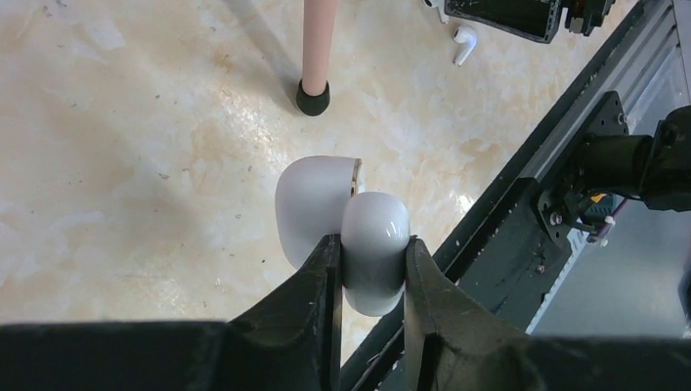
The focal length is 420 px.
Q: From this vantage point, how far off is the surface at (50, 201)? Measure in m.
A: 0.201
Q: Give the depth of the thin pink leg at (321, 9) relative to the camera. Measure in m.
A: 0.169
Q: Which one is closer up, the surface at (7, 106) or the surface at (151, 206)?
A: surface at (7, 106)
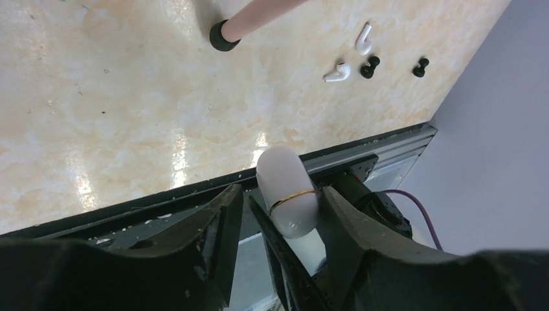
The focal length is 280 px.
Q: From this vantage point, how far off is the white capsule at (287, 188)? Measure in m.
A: 0.132
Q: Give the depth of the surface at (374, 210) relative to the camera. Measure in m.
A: 0.397
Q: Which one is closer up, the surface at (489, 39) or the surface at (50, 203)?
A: surface at (50, 203)
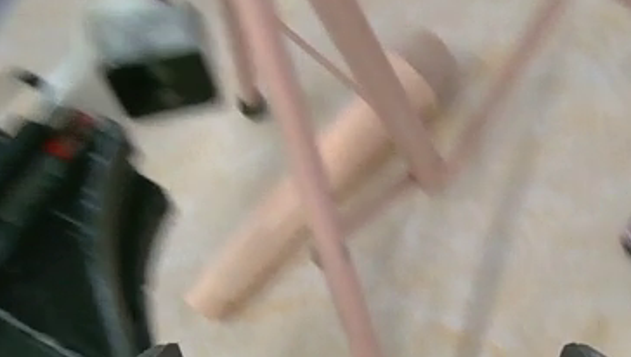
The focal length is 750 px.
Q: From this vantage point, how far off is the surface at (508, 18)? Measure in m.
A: 0.527
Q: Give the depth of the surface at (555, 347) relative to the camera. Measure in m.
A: 0.383
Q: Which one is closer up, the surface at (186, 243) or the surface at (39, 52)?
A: surface at (186, 243)
